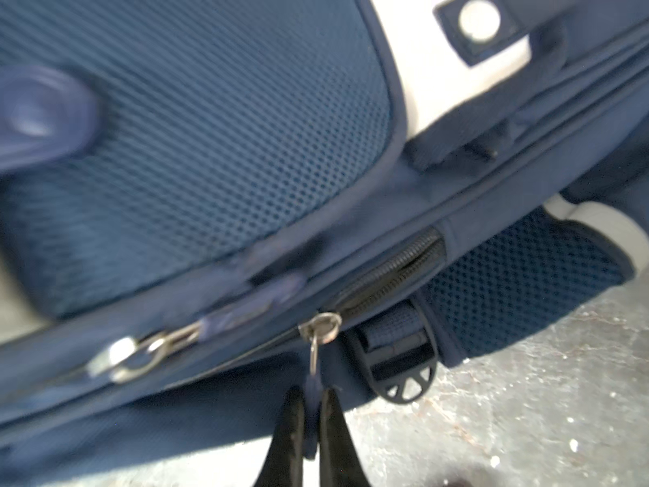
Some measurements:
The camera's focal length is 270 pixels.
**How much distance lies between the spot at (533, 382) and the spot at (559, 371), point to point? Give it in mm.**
18 mm

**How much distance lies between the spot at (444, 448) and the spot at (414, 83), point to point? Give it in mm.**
189 mm

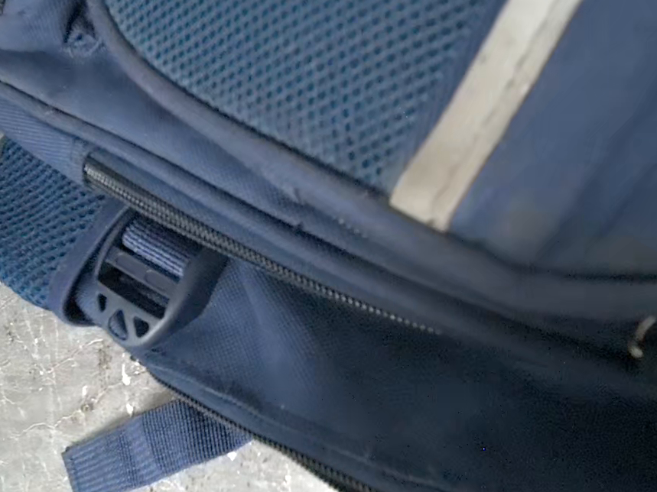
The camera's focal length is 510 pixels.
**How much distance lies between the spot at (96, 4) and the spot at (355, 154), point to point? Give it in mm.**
71 mm

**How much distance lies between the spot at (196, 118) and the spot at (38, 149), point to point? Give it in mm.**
72 mm

